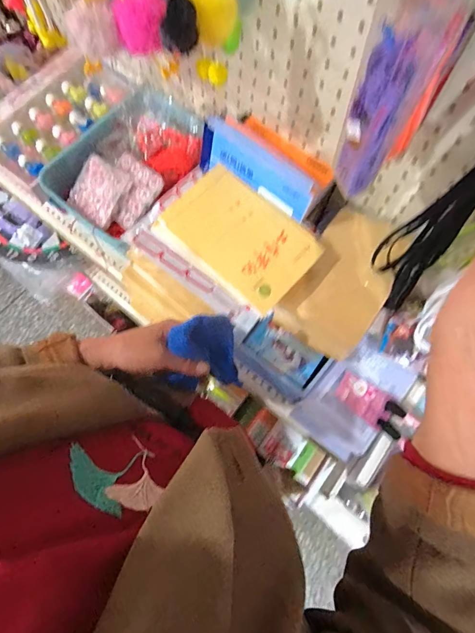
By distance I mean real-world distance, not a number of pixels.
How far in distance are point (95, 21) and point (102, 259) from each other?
0.371 m

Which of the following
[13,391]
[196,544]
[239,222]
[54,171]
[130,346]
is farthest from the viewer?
[54,171]

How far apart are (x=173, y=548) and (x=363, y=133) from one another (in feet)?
1.021

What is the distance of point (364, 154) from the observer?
0.300m

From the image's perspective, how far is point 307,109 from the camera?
0.471 meters

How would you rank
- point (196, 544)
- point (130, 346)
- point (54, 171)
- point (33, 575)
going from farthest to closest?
point (54, 171) > point (130, 346) > point (196, 544) > point (33, 575)

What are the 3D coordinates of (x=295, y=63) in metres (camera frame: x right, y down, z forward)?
(0.070, -0.307, 0.434)

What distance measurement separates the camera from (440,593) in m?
0.228

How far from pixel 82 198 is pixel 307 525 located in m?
0.759

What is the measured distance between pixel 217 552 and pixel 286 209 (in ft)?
1.352

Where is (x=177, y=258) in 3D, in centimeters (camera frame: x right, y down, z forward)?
(-8.9, -8.7, 52.9)

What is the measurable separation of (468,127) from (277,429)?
50.3 cm

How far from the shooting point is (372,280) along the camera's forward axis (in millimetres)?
476

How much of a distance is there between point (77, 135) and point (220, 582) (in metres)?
0.683

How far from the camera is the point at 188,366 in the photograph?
396mm

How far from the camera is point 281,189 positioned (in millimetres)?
479

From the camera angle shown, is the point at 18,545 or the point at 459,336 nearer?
the point at 18,545

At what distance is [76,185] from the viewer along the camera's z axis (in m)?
0.590

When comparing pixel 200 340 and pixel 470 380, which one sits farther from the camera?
pixel 200 340

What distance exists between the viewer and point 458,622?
0.221 m

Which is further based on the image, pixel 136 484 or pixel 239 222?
pixel 239 222

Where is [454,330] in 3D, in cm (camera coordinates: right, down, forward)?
(13.3, 0.9, 22.2)

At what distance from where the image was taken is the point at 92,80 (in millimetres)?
641
